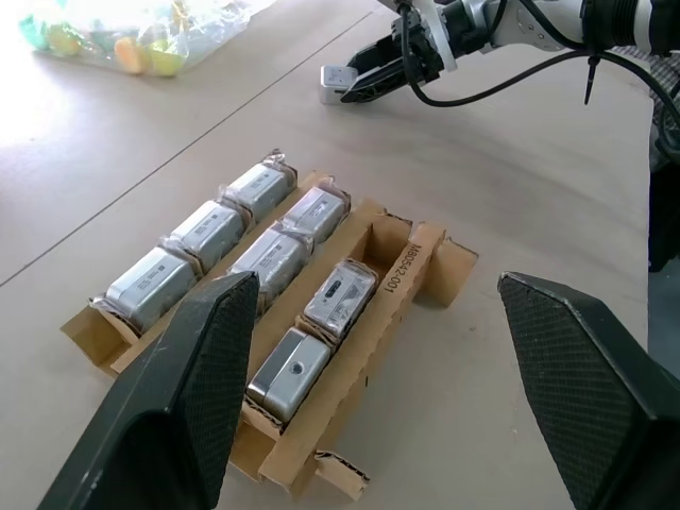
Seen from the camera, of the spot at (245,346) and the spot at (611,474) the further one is the spot at (245,346).
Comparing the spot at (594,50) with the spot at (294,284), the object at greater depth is the spot at (594,50).
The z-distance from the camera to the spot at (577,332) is 7 centimetres.
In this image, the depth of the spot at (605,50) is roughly 31 centimetres.
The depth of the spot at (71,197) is 30 centimetres.
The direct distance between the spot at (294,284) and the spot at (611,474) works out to 19 centimetres.
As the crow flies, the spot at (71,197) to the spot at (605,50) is 41 centimetres.
